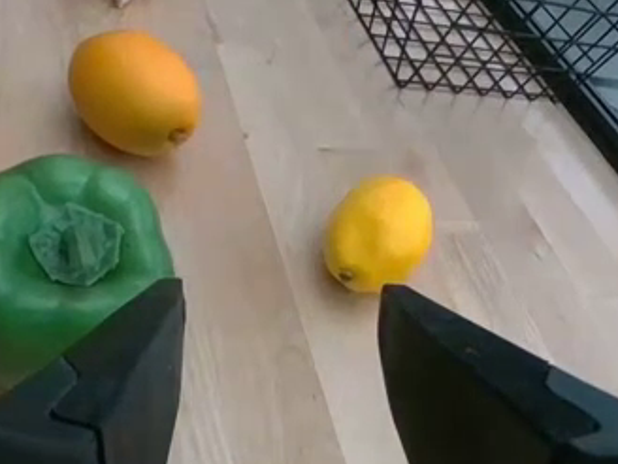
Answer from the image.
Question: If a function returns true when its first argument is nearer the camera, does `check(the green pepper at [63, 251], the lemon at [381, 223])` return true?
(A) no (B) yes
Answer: B

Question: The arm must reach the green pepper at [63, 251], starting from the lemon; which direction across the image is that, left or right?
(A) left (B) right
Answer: A

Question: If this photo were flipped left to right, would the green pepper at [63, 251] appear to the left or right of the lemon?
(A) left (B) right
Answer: B

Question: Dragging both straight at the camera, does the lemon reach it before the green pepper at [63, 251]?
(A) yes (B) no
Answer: B

